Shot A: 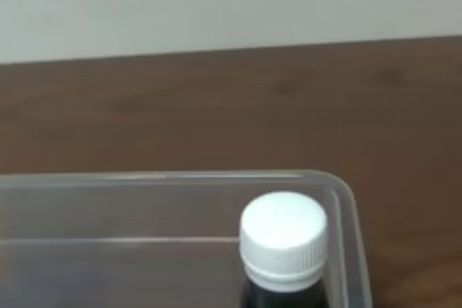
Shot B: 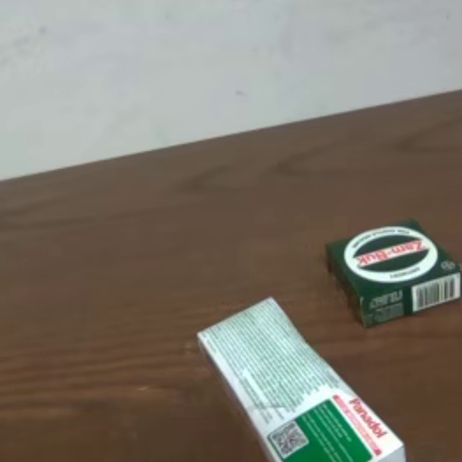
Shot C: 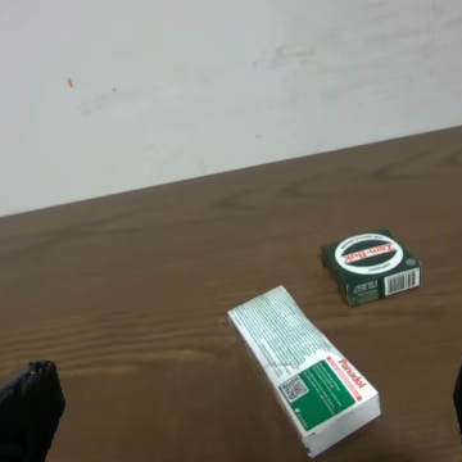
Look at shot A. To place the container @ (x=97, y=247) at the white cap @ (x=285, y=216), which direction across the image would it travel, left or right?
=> right
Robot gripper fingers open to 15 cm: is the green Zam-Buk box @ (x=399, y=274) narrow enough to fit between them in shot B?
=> Yes.
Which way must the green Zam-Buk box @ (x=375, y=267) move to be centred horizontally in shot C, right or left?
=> left
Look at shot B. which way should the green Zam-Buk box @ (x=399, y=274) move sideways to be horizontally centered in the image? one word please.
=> left
